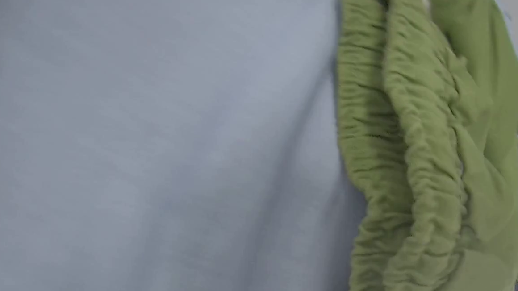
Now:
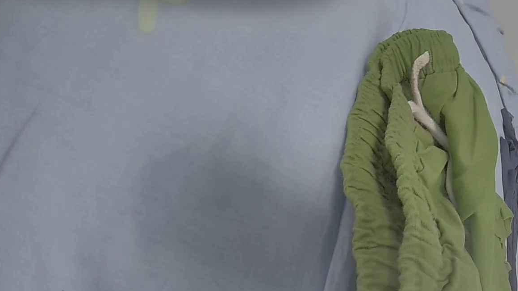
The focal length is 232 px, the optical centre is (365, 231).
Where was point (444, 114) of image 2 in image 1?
[444, 13]
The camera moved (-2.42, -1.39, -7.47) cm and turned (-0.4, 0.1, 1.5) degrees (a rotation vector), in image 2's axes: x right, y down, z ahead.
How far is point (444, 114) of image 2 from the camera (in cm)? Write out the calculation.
In image 1: (444, 13)
Lens distortion: too large to triangulate
Estimated depth ≈ 14.8 cm
